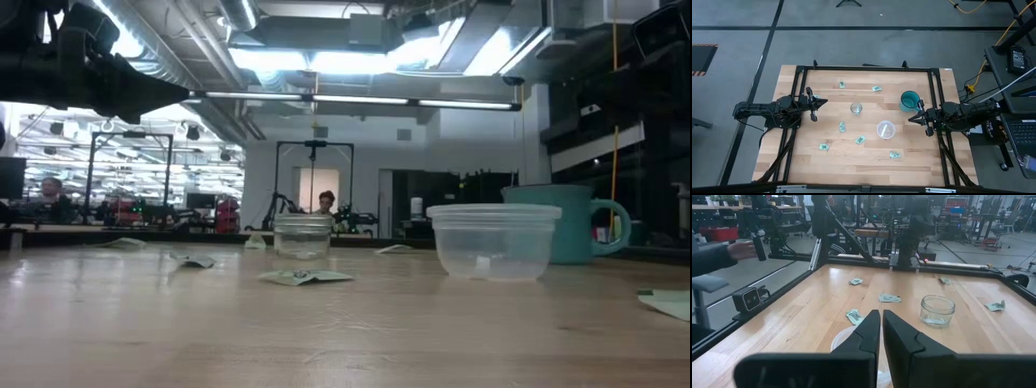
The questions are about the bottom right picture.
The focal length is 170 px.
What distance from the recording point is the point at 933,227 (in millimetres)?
492

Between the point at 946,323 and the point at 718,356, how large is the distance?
0.437 metres

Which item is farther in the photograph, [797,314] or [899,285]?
[899,285]

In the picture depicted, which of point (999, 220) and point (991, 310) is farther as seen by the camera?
point (999, 220)

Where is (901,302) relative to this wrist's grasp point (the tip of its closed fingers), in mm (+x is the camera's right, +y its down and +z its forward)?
(96, 12, 380)

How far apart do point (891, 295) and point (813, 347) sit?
286 millimetres

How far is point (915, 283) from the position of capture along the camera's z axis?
0.612 m

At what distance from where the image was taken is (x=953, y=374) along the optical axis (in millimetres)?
37

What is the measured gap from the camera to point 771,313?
0.412m

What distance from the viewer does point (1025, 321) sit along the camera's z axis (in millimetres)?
418

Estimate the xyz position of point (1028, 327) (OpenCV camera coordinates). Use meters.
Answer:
(0.381, 0.085, 0.398)

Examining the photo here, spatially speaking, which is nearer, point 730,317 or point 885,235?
point 730,317

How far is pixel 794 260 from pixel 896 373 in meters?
0.860

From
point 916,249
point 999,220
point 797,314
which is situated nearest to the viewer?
point 797,314

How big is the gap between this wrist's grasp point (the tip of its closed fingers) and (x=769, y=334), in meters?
0.314

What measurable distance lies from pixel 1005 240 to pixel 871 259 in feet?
16.629

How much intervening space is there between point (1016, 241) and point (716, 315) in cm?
559.7

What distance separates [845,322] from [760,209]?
684 millimetres

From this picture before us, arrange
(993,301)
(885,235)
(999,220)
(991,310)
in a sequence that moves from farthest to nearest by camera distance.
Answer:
1. (999,220)
2. (885,235)
3. (993,301)
4. (991,310)

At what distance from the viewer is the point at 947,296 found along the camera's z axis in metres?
0.533

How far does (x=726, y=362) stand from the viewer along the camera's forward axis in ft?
0.910

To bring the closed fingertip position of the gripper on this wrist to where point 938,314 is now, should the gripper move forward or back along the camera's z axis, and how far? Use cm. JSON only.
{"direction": "forward", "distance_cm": 25.8}

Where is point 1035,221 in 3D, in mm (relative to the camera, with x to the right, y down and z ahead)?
(3784, -1524, 3813)

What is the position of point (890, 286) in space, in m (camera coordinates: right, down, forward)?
(0.090, -0.014, 0.577)

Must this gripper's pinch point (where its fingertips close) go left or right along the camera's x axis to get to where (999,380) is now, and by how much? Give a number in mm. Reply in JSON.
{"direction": "right", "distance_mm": 16}

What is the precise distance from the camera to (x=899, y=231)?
0.556 metres

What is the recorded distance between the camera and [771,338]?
33.2 centimetres
